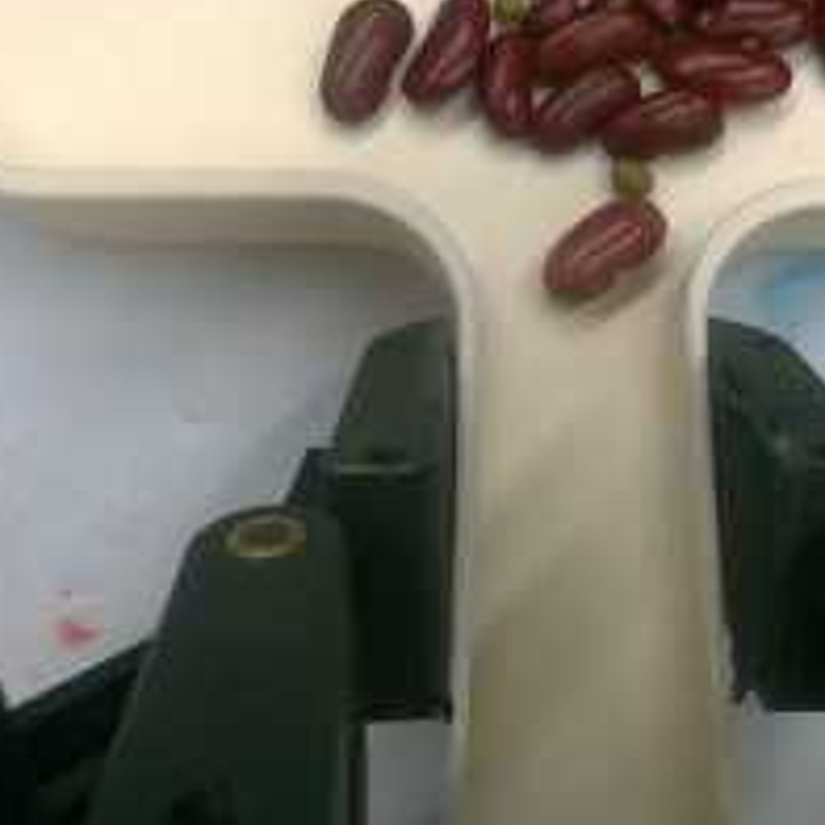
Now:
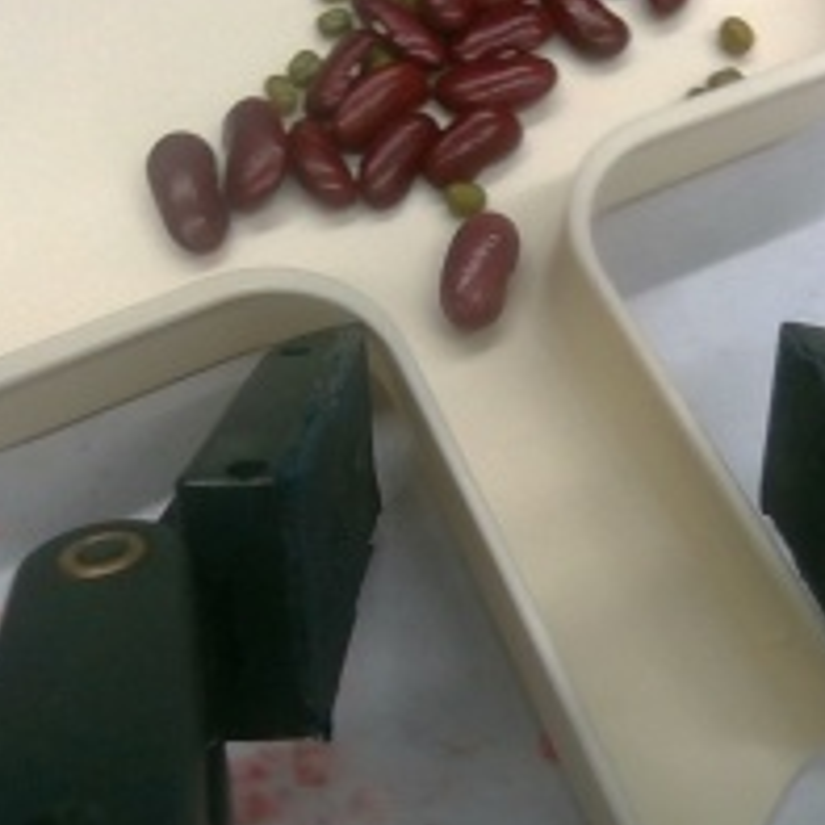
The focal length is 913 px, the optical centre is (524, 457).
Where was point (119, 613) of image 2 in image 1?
on the gripper
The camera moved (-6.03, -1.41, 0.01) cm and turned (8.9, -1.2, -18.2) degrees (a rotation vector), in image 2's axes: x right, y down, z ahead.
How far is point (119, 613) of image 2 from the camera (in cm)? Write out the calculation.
Match in image 1: it moves with the camera, so can't triangulate
Depth by eye ≈ 6.3 cm
